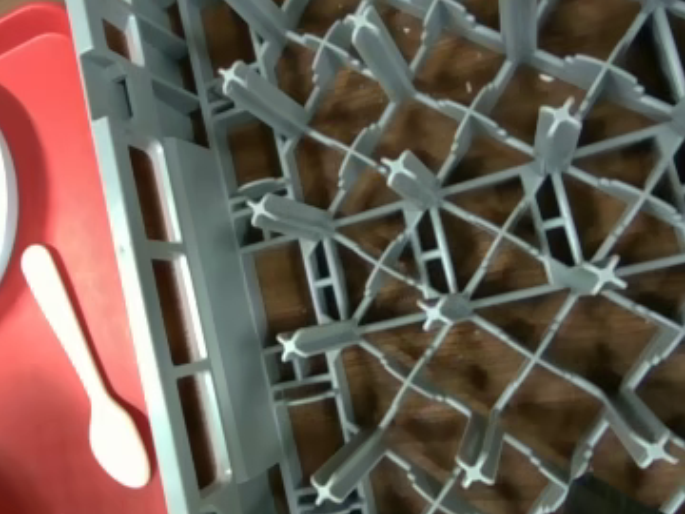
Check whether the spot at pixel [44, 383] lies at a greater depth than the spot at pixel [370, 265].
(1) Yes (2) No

(1) Yes

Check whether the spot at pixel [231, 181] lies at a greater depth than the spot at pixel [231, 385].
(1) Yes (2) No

(1) Yes

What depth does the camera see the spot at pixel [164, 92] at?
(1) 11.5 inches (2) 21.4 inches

(1) 11.5 inches

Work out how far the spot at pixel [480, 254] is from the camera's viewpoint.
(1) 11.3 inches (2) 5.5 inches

(1) 11.3 inches

